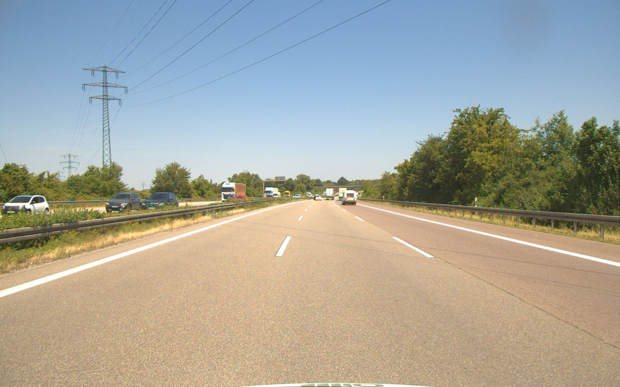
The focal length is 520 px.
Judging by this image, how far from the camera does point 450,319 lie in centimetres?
632

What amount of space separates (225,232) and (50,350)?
49.1ft

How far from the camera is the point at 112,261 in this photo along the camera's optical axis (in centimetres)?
1168

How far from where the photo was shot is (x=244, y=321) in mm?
6196

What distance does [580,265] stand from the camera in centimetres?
1109

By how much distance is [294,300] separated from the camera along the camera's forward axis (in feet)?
24.5

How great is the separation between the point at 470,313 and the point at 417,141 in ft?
199

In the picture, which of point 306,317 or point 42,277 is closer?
point 306,317

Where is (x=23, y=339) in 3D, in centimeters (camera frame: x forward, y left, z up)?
(537, 300, -146)

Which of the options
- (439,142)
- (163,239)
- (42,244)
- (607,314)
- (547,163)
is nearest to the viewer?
(607,314)

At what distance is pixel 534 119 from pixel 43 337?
37.5 m

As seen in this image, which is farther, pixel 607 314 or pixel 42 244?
pixel 42 244

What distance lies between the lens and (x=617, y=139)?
24.4 meters

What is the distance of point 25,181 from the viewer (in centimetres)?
5279

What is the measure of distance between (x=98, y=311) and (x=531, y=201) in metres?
28.0

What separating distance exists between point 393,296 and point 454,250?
21.9 feet

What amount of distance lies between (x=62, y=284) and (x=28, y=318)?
2599mm

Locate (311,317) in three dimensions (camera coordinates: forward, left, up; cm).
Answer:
(642, 5, -149)

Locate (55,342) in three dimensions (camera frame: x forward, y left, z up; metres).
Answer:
(5.30, 2.64, -1.48)

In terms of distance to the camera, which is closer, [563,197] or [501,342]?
[501,342]

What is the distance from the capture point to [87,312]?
6652 mm

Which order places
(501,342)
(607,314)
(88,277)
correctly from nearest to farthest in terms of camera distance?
(501,342), (607,314), (88,277)

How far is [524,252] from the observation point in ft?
44.4
